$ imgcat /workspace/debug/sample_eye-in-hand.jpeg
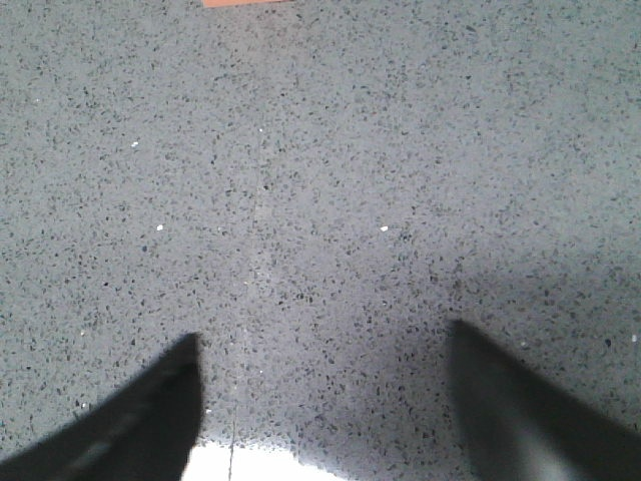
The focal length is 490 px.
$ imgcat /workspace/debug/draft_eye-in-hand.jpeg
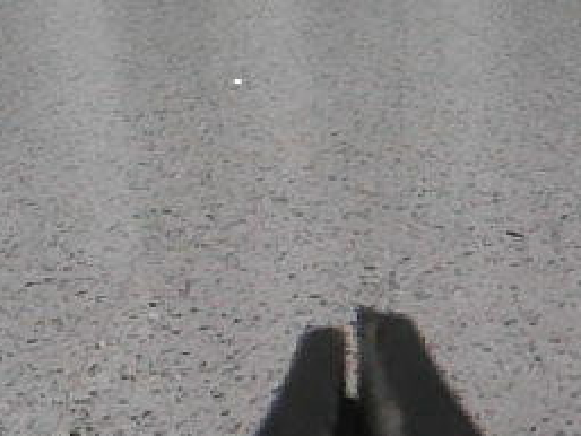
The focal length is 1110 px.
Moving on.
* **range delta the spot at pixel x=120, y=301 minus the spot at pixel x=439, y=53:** -18.4 centimeters
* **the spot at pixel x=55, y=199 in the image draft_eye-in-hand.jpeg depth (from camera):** 41.3 centimeters
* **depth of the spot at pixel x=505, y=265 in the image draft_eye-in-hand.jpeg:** 34.3 centimeters
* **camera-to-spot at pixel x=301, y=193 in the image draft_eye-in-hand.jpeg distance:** 40.0 centimeters
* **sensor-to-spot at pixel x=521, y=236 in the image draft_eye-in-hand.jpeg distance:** 35.9 centimeters
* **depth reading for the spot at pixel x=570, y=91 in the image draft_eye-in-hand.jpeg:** 47.0 centimeters
